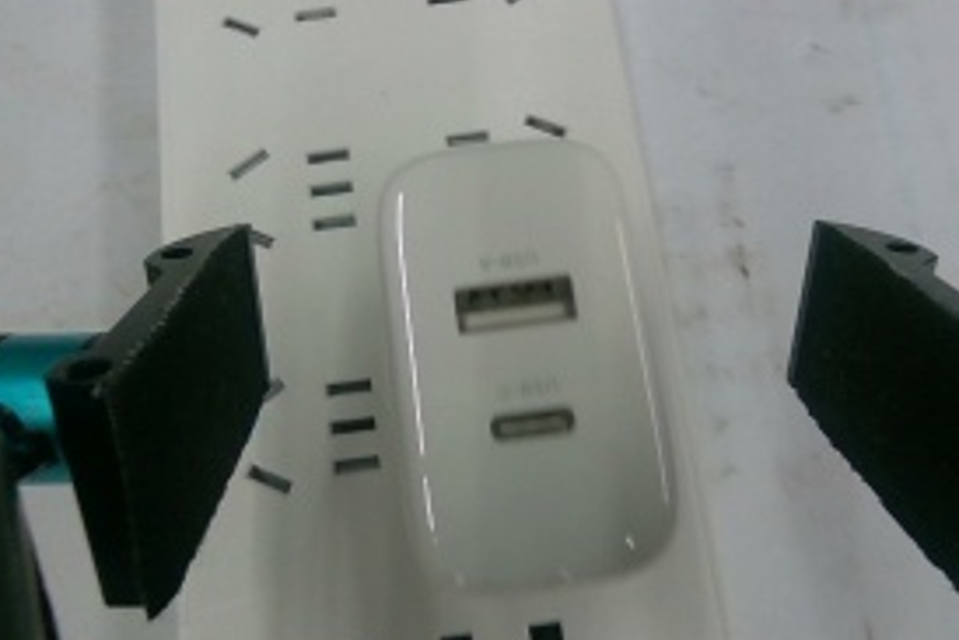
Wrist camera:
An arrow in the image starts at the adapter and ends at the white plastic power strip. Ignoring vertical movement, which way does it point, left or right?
left
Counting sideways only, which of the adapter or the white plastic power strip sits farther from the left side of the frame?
the adapter
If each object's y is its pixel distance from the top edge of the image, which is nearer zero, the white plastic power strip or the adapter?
the white plastic power strip
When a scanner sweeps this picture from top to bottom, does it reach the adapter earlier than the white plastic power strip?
no
